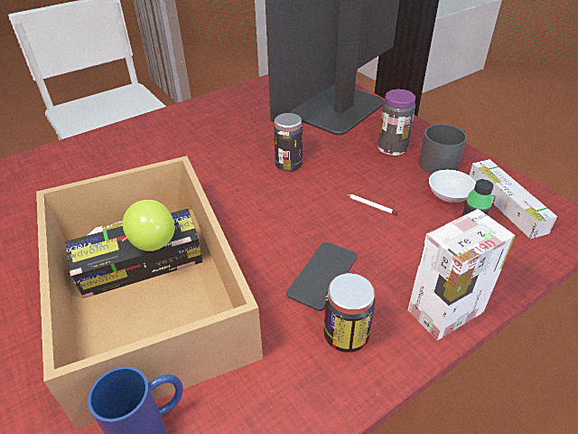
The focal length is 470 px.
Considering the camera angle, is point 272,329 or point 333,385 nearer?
point 333,385

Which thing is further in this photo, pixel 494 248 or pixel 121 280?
pixel 121 280

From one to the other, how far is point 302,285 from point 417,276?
19.0 centimetres

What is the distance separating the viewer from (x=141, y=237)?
0.702 meters

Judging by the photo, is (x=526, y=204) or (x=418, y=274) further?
(x=526, y=204)

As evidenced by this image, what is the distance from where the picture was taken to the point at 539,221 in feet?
2.770

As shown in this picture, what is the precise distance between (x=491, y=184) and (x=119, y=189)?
2.167ft

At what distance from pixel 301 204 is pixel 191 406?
17.67 inches

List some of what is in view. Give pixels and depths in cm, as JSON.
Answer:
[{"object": "box", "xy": [127, 262], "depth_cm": 75.1}, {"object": "monitor", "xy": [325, 58], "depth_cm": 109.2}, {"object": "jar", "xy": [396, 122], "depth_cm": 101.5}, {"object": "bowl", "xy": [451, 185], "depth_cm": 98.5}]

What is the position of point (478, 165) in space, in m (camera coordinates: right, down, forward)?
(0.388, -0.106, 0.973)

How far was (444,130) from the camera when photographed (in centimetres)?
103.6

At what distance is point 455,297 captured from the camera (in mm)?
651

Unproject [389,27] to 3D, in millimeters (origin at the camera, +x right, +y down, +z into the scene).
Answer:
(270, -508, 1273)

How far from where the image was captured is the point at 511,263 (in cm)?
82.7

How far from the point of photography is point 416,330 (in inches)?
28.58

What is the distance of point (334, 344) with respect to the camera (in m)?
0.692

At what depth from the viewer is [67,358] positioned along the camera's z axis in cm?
62.9

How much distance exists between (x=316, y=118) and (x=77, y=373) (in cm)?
82.8
